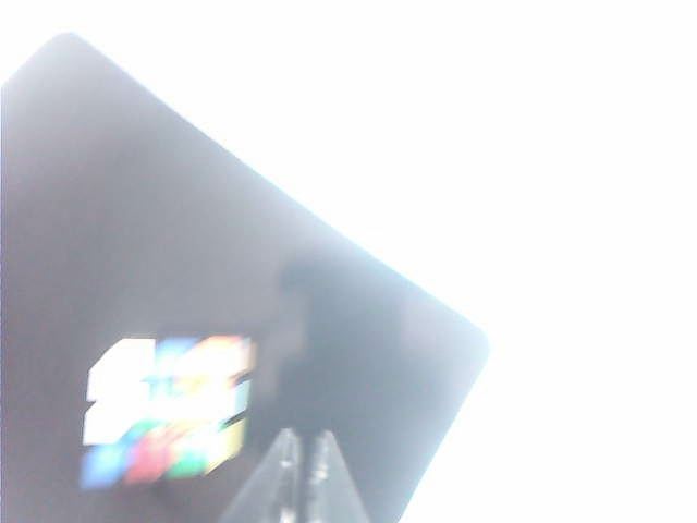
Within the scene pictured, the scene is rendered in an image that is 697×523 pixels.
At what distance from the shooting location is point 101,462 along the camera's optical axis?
27.4cm

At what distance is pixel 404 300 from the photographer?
0.308m

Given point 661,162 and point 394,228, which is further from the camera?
point 661,162

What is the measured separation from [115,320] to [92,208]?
0.225 ft

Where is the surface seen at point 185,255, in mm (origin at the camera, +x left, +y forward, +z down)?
(101, 297, -3)

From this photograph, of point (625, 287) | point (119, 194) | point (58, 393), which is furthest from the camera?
point (625, 287)

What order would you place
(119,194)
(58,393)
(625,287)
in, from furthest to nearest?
(625,287) → (119,194) → (58,393)

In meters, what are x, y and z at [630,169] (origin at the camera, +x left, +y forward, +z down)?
(-0.188, 0.341, -0.062)

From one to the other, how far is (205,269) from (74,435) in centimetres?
11.4

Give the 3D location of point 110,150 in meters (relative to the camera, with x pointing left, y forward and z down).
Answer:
(0.148, 0.302, -0.066)

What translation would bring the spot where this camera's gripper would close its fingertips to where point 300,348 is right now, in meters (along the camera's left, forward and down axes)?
(0.024, 0.200, 0.016)

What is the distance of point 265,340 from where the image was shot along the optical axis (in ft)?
0.965

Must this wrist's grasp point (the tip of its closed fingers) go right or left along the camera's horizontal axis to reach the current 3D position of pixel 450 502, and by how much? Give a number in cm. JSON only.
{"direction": "right", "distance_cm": 6.5}

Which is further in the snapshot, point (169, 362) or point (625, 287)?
point (625, 287)

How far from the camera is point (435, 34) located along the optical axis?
0.338 m

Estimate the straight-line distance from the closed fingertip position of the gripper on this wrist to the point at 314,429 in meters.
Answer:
0.203

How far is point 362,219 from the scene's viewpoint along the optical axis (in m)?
0.314

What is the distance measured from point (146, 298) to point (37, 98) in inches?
5.53

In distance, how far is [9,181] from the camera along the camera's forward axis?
293 millimetres

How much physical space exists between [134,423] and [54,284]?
9.2 centimetres

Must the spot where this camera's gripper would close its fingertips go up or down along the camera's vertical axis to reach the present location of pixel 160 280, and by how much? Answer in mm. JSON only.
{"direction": "up", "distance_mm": 25}

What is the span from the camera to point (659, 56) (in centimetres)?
35.5

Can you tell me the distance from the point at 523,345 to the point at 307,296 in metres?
0.140

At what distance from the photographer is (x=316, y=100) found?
0.323 m

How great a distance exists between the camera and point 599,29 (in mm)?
352

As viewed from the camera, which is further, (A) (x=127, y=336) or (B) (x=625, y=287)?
(B) (x=625, y=287)

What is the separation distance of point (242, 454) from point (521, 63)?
30.9 cm
